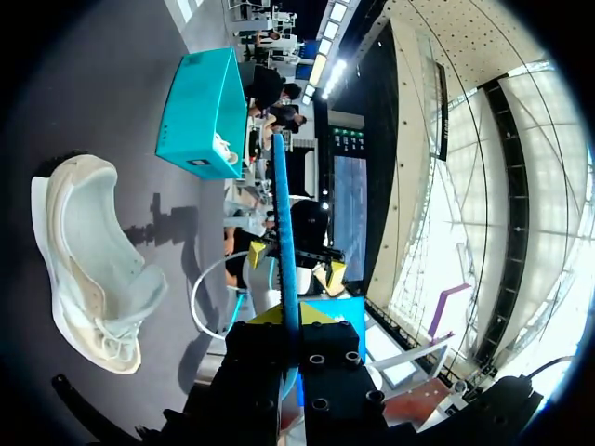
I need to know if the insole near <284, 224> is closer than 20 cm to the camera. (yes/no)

yes

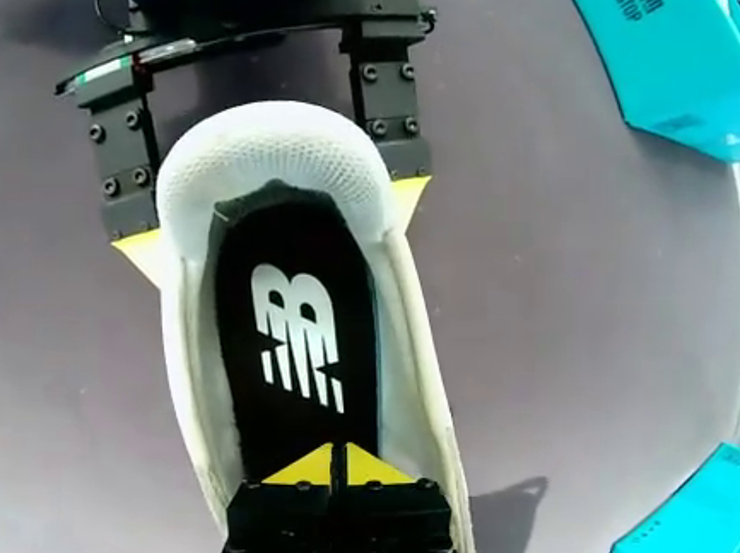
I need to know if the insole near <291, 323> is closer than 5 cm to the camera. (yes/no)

no

